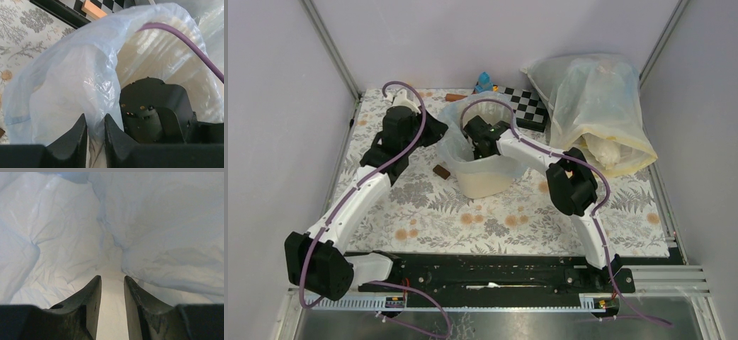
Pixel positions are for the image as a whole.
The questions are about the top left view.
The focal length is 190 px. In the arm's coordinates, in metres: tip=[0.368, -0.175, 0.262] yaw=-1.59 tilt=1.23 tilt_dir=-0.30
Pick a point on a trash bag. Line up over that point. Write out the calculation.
Trash bag: pixel (62, 81)
Spot straight below the gripper: (97, 115)
Gap right in the image ≈ -0.027 m
Gap up in the image ≈ 0.024 m
Image right, in the arm's axes = (cos(yaw), sin(yaw)) = (cos(-1.59), sin(-1.59)) = (-0.019, -1.000)
Image up, in the arm's axes = (-sin(yaw), cos(yaw)) = (1.000, -0.019)
Move = gap right * image right + gap up * image up = -0.027 * (-0.019, -1.000) + 0.024 * (1.000, -0.019) = (0.025, 0.027) m
Target = tip + move = (0.368, -0.175) + (0.025, 0.027) = (0.393, -0.148) m
Distance to move = sqrt(0.025^2 + 0.027^2) = 0.037 m
Lined up to begin with (within 0.02 m)? 0.037 >= 0.02, so no
